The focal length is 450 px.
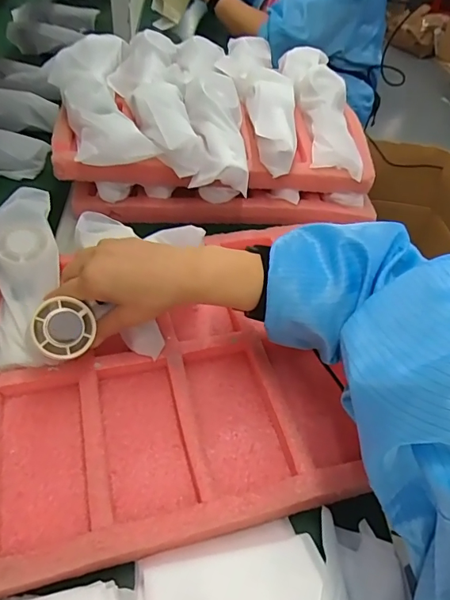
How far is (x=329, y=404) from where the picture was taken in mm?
440

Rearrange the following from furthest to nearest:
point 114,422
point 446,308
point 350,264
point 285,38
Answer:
point 285,38 → point 114,422 → point 350,264 → point 446,308

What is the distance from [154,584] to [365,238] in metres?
0.292

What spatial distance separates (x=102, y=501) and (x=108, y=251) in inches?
7.78

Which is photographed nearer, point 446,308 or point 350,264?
point 446,308

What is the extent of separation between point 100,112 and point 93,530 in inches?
18.33

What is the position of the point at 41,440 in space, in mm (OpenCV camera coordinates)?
(-156, 119, 385)

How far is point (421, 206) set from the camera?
1.362 metres

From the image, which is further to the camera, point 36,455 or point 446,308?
point 36,455

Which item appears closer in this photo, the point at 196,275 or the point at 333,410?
the point at 196,275

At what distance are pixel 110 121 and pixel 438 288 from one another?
1.367 ft

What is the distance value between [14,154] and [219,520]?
1.851ft

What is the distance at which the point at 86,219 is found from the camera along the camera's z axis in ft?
1.604

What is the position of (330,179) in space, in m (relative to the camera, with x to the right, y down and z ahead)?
(0.142, -0.162, 0.609)

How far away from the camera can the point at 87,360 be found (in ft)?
1.395

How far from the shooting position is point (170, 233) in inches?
17.79

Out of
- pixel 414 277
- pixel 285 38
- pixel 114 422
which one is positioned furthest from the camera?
pixel 285 38

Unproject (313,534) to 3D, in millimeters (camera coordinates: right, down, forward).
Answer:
(67, 177, 343)

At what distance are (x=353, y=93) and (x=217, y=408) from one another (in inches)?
44.32

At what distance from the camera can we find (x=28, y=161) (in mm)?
654

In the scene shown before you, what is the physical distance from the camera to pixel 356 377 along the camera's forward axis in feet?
0.869

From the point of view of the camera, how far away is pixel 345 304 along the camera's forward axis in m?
0.358

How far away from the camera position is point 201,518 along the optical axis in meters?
0.340
